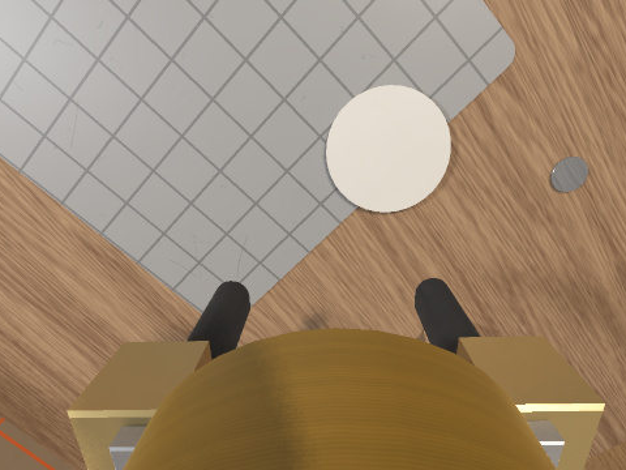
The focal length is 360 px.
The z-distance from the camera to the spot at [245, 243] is 10.8 inches.
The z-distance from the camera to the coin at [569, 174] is 9.6 inches.
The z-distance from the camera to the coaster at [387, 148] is 9.5 inches.
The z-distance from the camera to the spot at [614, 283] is 10.8 inches.
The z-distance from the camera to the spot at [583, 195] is 9.9 inches.
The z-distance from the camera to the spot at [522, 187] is 9.9 inches.
